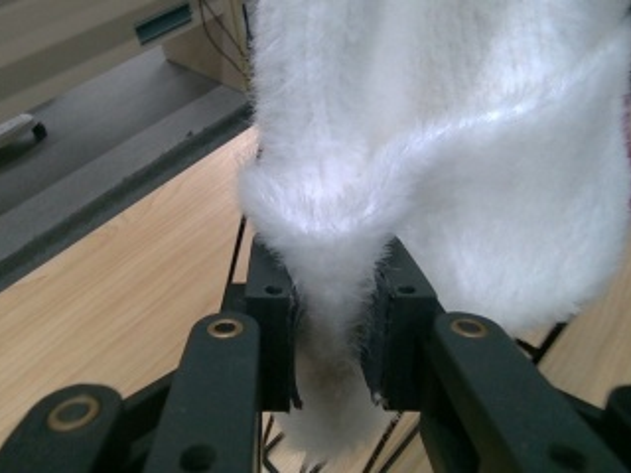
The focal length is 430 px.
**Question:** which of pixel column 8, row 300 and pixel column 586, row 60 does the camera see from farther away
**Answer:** pixel column 8, row 300

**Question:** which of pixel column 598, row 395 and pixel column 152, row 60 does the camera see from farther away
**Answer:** pixel column 152, row 60

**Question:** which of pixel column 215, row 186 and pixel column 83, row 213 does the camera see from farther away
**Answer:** pixel column 83, row 213

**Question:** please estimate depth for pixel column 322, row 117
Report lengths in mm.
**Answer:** 85 millimetres

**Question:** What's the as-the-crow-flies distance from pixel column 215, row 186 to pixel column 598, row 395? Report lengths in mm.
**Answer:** 380 millimetres

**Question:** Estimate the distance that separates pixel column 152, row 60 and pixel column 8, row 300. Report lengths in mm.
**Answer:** 1870 millimetres

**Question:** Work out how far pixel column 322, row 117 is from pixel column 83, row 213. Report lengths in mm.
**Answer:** 1425 millimetres

